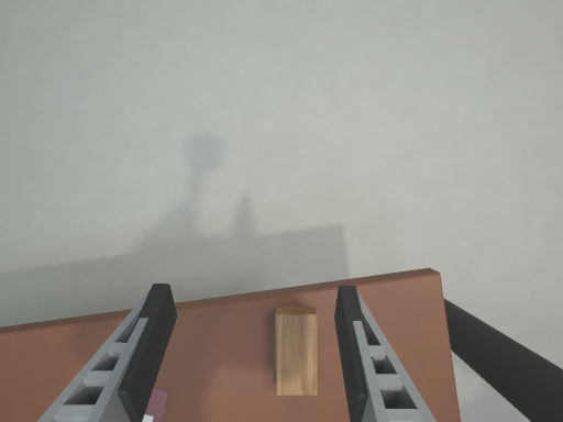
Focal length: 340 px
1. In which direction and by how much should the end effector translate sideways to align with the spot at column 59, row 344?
0.217 m to the left.
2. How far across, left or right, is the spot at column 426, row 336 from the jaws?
0.153 m to the right.
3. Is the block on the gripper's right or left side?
Right.
